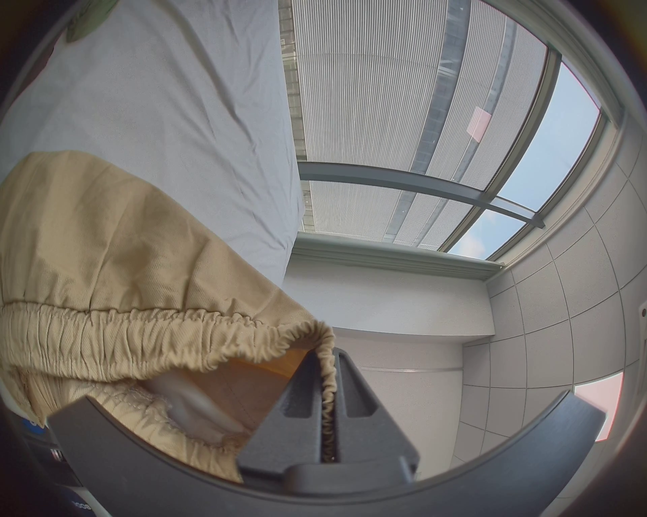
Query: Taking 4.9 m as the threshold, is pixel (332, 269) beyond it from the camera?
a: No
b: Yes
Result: a
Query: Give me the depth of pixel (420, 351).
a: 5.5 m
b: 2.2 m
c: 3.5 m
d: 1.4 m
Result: b
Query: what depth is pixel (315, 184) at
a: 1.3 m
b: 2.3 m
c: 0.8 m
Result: a
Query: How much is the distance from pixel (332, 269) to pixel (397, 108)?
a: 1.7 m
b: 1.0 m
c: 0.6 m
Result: a
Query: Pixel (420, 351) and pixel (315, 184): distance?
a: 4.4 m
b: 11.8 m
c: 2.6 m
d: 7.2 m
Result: c
